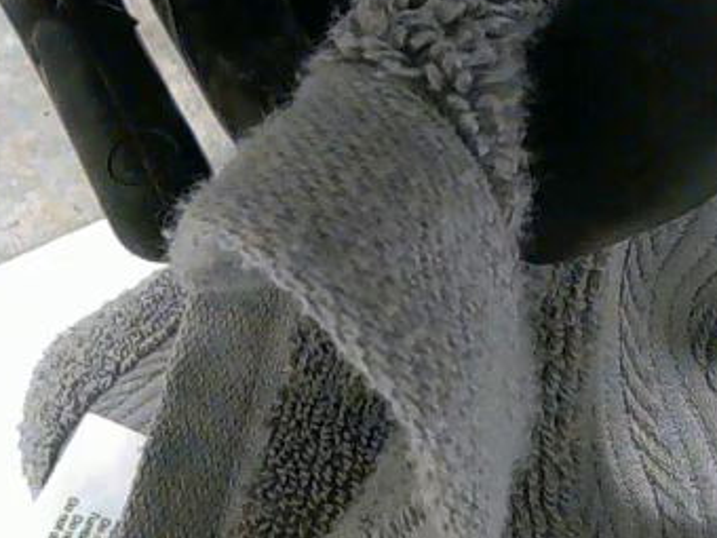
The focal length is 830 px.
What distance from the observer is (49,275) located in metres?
0.553

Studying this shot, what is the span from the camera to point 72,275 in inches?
21.27

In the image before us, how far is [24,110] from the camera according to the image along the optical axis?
0.603m

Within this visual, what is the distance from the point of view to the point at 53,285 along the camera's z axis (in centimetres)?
53.4

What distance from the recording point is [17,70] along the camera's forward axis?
0.596m
